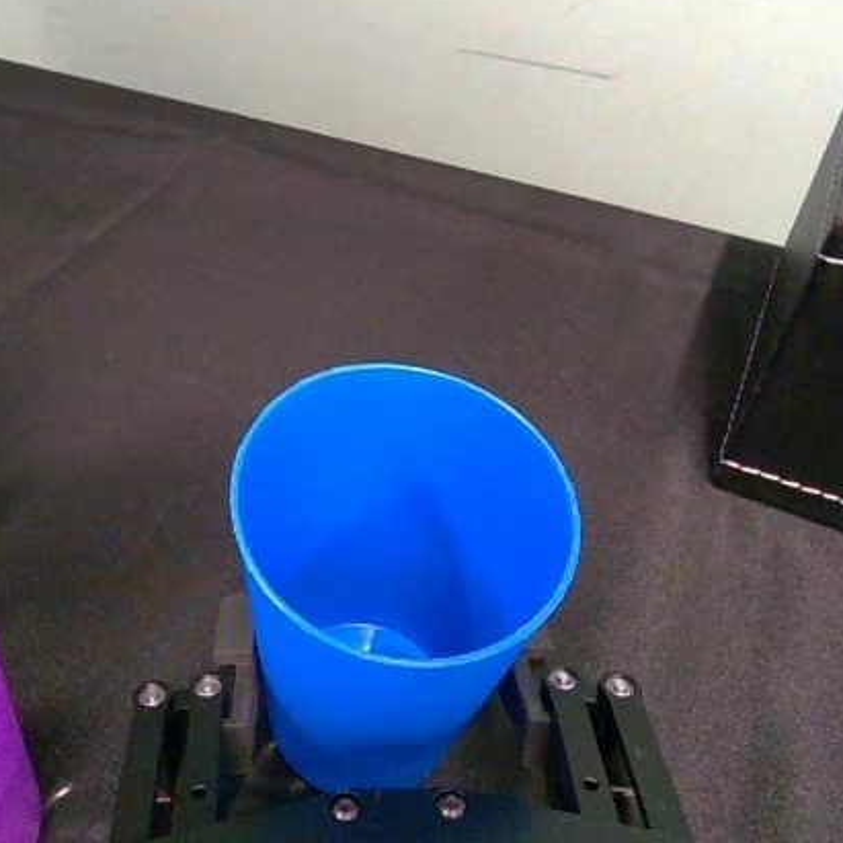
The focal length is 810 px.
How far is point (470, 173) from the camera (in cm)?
38.8
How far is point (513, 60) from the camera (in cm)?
60.9
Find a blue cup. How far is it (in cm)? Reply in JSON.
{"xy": [407, 524], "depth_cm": 17.5}
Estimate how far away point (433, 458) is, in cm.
16.5
